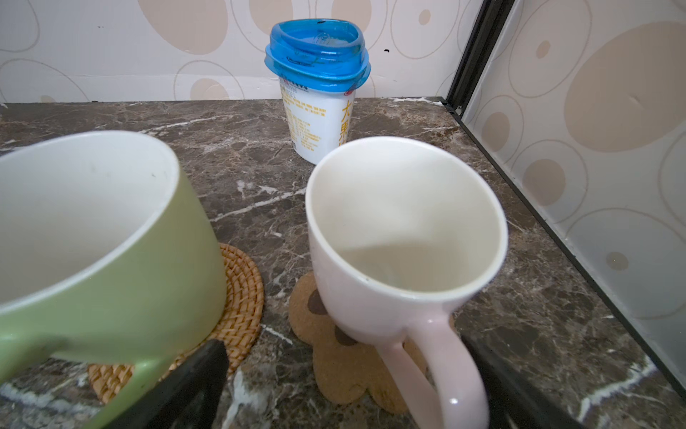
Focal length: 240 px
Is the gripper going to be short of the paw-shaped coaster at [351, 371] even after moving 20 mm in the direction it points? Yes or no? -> yes
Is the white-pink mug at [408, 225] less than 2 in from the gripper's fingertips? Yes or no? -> no
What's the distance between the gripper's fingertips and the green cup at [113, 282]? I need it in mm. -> 82 mm
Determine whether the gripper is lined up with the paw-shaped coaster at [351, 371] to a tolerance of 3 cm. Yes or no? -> no
